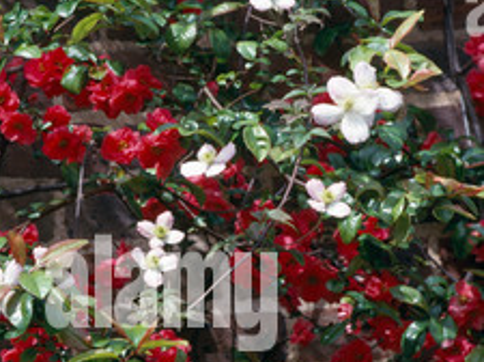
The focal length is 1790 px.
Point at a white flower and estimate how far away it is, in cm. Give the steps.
Pixel: (356, 104)
Edges: (321, 126), (392, 89)
Size in pixels = sqrt((392 - 321)^2 + (126 - 89)^2) = 80 px
Actual size ≈ 7.3 cm
Depth = focal length * actual size / size in pixels = 1790 * 7.3 / 80 = 163.3 cm
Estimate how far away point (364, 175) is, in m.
1.727
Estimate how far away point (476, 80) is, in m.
1.901
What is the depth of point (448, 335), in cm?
172.0
